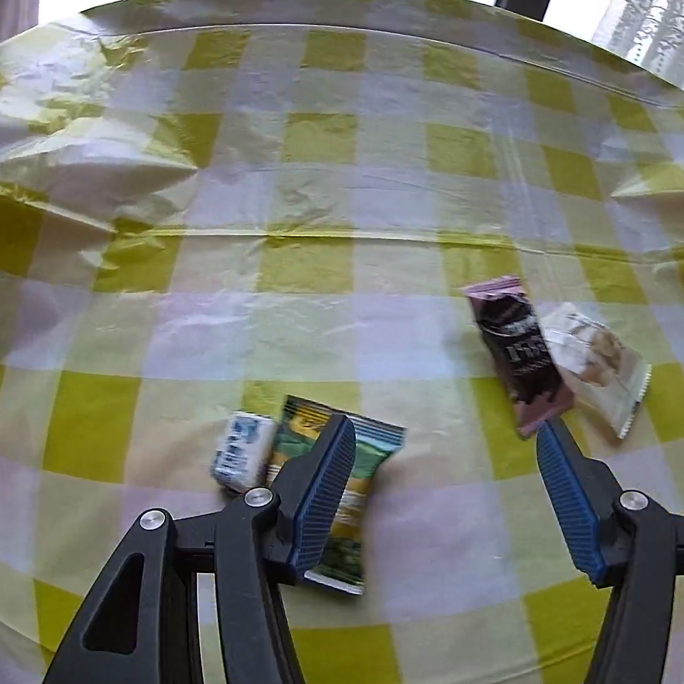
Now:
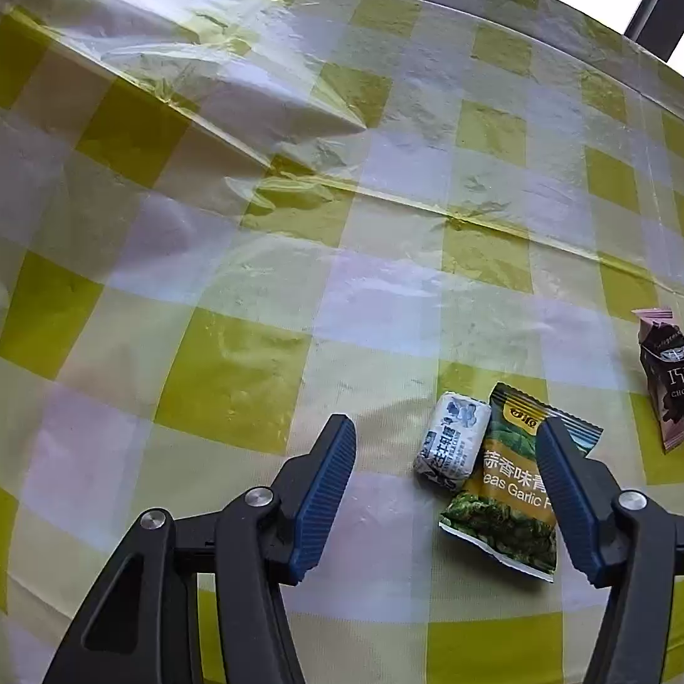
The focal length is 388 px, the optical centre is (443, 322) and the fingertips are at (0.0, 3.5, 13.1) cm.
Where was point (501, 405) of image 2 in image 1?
[292, 417]
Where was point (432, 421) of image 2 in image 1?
[220, 440]
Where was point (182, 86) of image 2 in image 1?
[33, 181]
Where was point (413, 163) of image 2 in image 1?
[238, 191]
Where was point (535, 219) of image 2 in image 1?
[362, 215]
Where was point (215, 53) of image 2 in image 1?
[60, 140]
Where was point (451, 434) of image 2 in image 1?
[235, 452]
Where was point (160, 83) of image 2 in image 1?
[16, 184]
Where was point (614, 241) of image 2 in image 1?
[462, 215]
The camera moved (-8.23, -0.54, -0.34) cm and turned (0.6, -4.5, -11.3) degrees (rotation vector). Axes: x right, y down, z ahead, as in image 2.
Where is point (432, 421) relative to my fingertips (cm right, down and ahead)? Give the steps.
Same point in image 1: (220, 440)
Lens distortion: too large to triangulate
Estimated depth ≈ 14.2 cm
Right of the camera = (x − centre x) × depth ÷ focal length = (432 − 443) × 14.2 ÷ 388 = -0.4 cm
Down from the camera = (y − centre y) × depth ÷ focal length = (421 − 322) × 14.2 ÷ 388 = 3.6 cm
Offset = (right, down, depth) − fingertips = (-0.4, 3.6, 14.2) − (0.0, 3.5, 13.1) = (-0.4, 0.1, 1.1) cm
If I closed now, would that point be between the fingertips? maybe
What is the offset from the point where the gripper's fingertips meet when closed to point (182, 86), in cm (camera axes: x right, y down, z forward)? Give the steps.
Same point in image 1: (33, 181)
Lens distortion: too large to triangulate
Estimated depth ≈ 14.8 cm
Right of the camera ≈ -14.5 cm
Down from the camera ≈ -13.2 cm
Offset = (right, down, depth) − fingertips = (-14.5, -13.2, 14.8) − (0.0, 3.5, 13.1) = (-14.5, -16.7, 1.7) cm
If I closed now, would that point be between the fingertips? no
